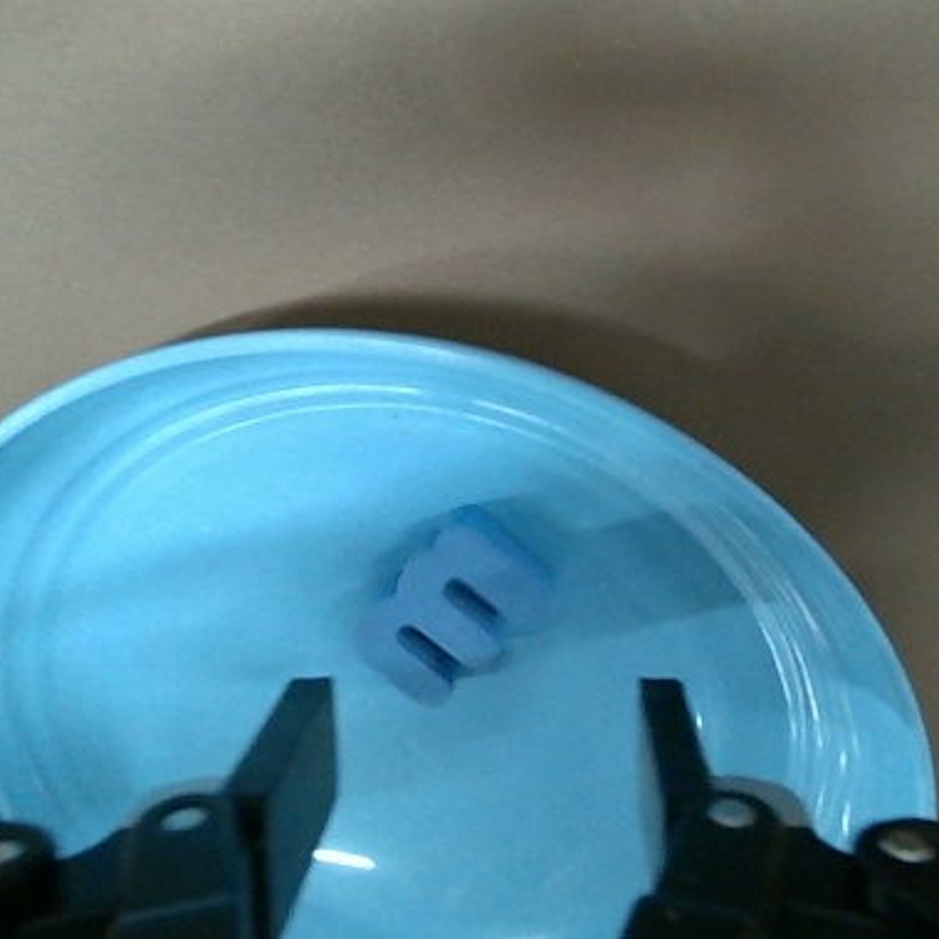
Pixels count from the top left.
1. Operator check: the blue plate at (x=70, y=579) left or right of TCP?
left
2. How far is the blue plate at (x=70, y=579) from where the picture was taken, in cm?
around 17.9 cm
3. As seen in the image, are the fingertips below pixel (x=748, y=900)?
no
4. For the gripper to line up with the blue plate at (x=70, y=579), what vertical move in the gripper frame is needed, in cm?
2.1 cm up
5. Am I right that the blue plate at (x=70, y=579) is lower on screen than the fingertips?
no
